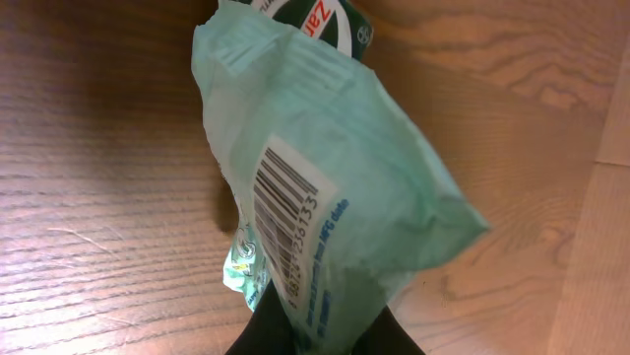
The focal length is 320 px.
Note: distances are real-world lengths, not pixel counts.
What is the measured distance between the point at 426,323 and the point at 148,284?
25.1 cm

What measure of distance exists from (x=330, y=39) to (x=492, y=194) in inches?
10.38

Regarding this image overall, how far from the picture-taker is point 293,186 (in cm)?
6.5

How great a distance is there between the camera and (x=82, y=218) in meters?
0.123

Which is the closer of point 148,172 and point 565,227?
point 148,172

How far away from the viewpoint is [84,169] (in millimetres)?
121

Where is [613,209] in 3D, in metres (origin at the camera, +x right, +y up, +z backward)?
(0.495, -0.055, -0.520)

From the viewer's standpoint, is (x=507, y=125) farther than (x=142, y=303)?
Yes

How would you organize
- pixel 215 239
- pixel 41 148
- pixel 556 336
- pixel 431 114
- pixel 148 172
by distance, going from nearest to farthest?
1. pixel 41 148
2. pixel 148 172
3. pixel 215 239
4. pixel 431 114
5. pixel 556 336

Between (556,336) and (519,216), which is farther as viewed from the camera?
(556,336)

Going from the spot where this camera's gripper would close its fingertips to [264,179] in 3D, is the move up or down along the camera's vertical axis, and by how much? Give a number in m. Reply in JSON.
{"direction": "up", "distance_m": 0.034}

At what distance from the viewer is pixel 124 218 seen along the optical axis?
13.2cm

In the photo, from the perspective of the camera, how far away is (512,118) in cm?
31.5

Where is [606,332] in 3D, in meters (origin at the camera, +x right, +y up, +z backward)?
(0.516, -0.274, -0.556)

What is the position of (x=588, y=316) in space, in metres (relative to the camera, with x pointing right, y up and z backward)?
(0.479, -0.243, -0.550)

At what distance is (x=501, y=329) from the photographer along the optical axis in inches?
16.23

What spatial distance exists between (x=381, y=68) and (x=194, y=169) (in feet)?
0.421

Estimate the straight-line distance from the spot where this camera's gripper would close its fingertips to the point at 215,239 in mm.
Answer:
79

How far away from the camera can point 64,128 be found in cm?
11.5

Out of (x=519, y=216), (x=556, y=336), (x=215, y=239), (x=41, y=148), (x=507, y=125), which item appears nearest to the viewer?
(x=41, y=148)

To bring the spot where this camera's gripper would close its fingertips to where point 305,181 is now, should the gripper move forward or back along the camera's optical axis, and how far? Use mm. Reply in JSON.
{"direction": "back", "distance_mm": 31}

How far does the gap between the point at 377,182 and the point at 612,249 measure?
2.262 feet

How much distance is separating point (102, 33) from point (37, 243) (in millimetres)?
81

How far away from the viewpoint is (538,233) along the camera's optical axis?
0.424m

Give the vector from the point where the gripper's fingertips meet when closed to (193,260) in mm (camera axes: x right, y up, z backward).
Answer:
(-57, -6, -58)

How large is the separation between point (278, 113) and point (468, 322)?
373mm

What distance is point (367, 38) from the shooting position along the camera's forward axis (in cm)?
15.6
